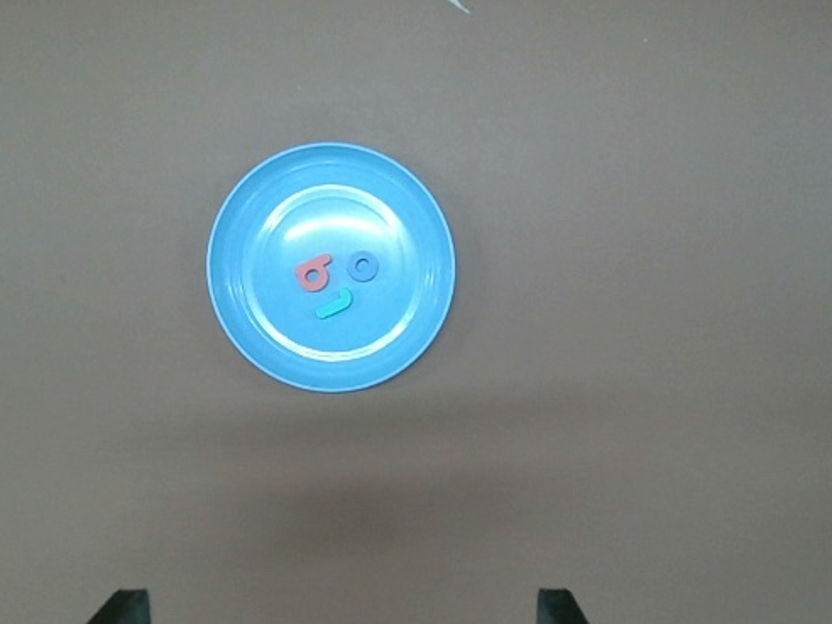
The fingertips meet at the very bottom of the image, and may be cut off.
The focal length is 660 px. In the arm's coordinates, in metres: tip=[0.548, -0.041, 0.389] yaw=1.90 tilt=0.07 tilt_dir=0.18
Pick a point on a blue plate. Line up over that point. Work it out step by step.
Blue plate: at (332, 246)
Going straight down, the gripper lands at: (380, 357)
Error right in the image ≈ -0.036 m
Error up in the image ≈ 0.092 m
Image right, in the arm's axes = (cos(yaw), sin(yaw)) = (cos(1.90), sin(1.90)) = (-0.323, 0.946)
Image up, in the arm's axes = (-sin(yaw), cos(yaw)) = (-0.946, -0.323)
Move = error right × image right + error up × image up = -0.036 × (-0.323, 0.946) + 0.092 × (-0.946, -0.323) = (-0.075, -0.064) m
Goal = tip + move = (0.548, -0.041) + (-0.075, -0.064) = (0.473, -0.105) m
Length of the move = √((-0.075)² + (-0.064)²) = 0.099 m
Lined up already (within 0.02 m)? 0.099 ≥ 0.02, so no
